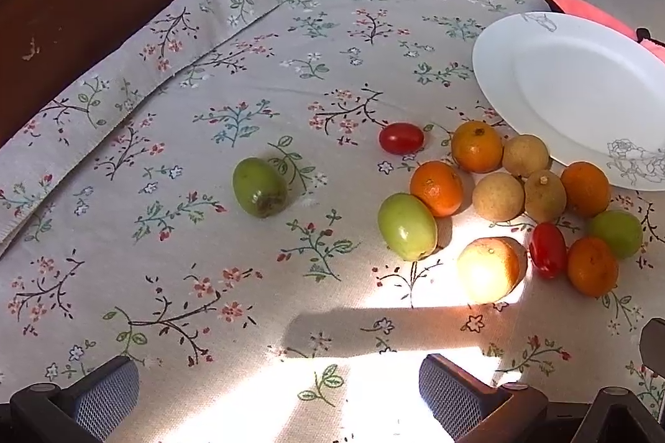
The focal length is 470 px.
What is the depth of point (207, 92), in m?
0.326
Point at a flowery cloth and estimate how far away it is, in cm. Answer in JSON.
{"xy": [280, 340], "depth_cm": 22.1}
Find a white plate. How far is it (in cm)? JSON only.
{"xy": [570, 82], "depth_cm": 29.6}
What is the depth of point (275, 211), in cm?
25.7
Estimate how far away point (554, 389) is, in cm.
19.1
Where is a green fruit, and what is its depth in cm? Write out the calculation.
Position in the image: (408, 227)
Edges: (391, 195), (424, 256)
Span in pixels = √((424 - 391)² + (256 - 195)²) = 69 px
True span ≈ 3.5 cm
Distance = focal length × true span / span in pixels = 470 × 3.5 / 69 = 23.8 cm
